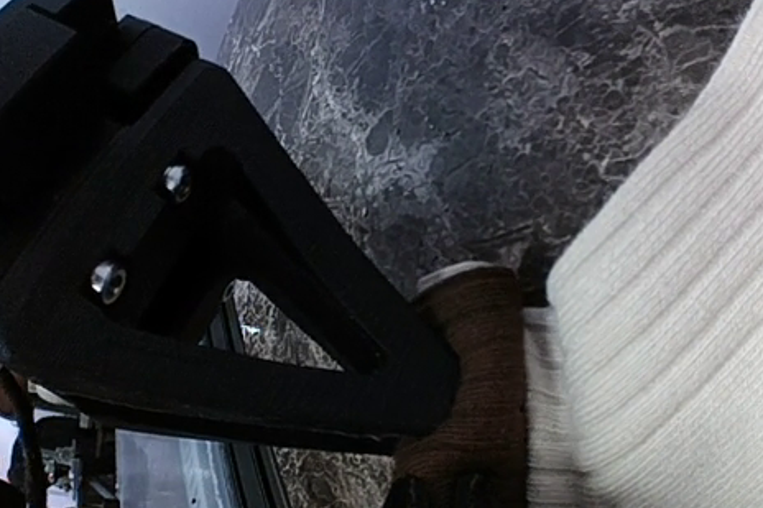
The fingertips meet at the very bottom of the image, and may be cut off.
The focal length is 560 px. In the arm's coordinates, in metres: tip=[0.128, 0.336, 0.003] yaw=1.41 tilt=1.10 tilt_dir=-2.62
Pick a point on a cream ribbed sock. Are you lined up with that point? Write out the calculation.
Cream ribbed sock: pixel (755, 347)
Spot straight below the gripper: (441, 502)
Gap right in the image ≈ 0.054 m
Gap up in the image ≈ 0.024 m
Image right, in the arm's axes = (cos(yaw), sin(yaw)) = (cos(1.41), sin(1.41)) = (0.160, 0.987)
Image up, in the arm's axes = (-sin(yaw), cos(yaw)) = (-0.987, 0.160)
Move = gap right × image right + gap up × image up = 0.054 × (0.160, 0.987) + 0.024 × (-0.987, 0.160) = (-0.015, 0.057) m
Goal = tip + move = (0.128, 0.336) + (-0.015, 0.057) = (0.113, 0.393) m
Distance to move = √((-0.015)² + 0.057²) = 0.059 m
Lined up (within 0.02 m)? 0.059 ≥ 0.02, so no
